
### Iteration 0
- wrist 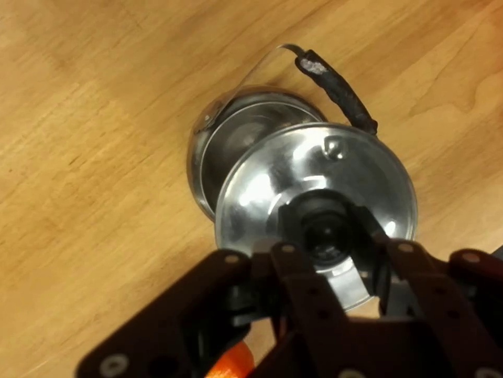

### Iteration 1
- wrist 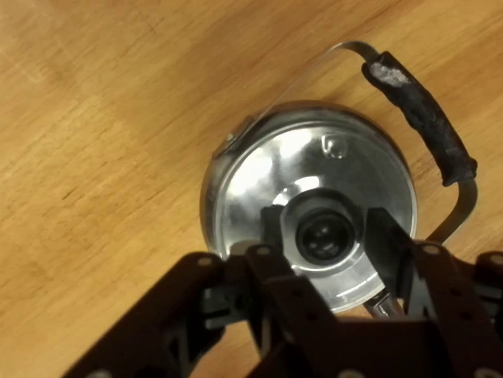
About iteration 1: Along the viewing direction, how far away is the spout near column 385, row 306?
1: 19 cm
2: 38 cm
1
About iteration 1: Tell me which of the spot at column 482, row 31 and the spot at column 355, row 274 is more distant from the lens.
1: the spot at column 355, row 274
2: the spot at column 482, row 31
2
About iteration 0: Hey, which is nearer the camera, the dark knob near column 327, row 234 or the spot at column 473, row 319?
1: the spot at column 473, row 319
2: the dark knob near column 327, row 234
1
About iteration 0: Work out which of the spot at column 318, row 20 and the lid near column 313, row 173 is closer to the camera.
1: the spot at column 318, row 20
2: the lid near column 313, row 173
2
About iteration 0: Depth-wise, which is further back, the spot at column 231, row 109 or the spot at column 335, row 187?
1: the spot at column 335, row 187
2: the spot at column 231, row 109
2
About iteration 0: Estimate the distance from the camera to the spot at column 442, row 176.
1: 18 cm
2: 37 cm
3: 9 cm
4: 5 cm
2
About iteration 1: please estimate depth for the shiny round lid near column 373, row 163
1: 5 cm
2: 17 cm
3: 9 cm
2
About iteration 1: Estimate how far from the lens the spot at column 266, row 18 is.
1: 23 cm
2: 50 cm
1
